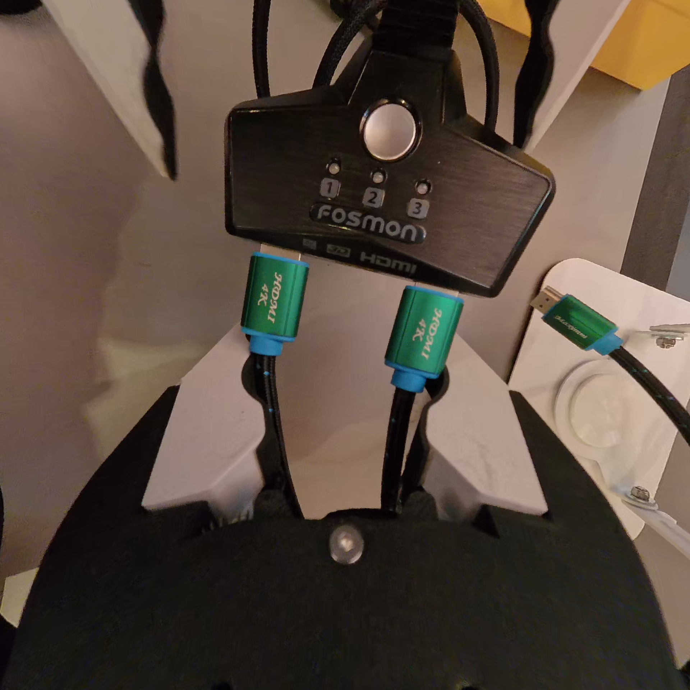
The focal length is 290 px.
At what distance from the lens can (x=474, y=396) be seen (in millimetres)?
86

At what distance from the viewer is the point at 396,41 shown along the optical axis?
3.15 inches

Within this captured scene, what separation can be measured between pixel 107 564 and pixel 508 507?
0.075m

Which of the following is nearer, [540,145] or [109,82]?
[109,82]

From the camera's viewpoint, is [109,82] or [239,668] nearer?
[239,668]

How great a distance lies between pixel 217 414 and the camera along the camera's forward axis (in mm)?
79

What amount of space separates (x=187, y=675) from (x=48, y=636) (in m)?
0.024

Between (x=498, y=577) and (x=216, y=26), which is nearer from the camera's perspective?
(x=498, y=577)

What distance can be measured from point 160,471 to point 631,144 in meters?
0.389

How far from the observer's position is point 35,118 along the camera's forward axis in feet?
0.649

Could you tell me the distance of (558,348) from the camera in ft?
0.795

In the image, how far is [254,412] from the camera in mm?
80

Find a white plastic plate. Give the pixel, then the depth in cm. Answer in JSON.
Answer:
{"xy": [597, 429], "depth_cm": 24.3}

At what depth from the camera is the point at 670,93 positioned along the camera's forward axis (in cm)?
24.5

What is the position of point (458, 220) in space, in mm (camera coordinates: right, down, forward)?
(33, -36, 85)

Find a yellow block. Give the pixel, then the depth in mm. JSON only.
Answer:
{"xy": [642, 45], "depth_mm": 211}

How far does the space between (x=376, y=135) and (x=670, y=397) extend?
16.5 cm

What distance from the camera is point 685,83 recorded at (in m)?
0.246

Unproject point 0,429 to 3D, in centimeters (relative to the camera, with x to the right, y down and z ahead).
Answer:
(-24.4, 6.0, 20.5)
